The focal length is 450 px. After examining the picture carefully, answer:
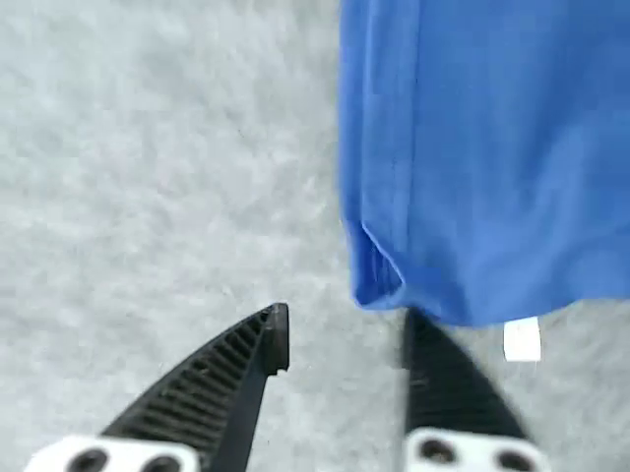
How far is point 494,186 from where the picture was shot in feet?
0.547

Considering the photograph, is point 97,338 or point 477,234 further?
point 97,338

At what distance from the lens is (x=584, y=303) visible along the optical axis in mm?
195

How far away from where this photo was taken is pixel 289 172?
17.7cm

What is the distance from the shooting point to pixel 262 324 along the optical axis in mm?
116

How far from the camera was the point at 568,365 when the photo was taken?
206 mm

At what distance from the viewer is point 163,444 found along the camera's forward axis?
2.85 inches

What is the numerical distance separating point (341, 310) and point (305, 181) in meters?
0.063

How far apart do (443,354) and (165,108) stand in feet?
0.425

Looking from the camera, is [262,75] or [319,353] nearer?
[262,75]

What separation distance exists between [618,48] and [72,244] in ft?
0.722

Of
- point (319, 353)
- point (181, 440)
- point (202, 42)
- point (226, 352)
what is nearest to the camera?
point (181, 440)

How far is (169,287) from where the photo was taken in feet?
0.650

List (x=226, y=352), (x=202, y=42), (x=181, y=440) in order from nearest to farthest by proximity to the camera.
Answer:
(x=181, y=440)
(x=226, y=352)
(x=202, y=42)

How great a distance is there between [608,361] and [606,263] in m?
0.055

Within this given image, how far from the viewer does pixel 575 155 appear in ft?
0.541

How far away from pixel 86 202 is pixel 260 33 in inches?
3.79

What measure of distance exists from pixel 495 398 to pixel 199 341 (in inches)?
5.80

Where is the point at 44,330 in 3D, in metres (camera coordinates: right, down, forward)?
(-0.121, 0.046, 0.209)

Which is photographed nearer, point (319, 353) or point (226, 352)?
point (226, 352)

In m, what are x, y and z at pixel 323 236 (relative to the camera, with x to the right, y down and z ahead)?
(0.008, 0.002, 0.187)

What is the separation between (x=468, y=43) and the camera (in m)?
0.154

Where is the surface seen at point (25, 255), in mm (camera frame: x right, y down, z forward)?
(-120, 10, 194)
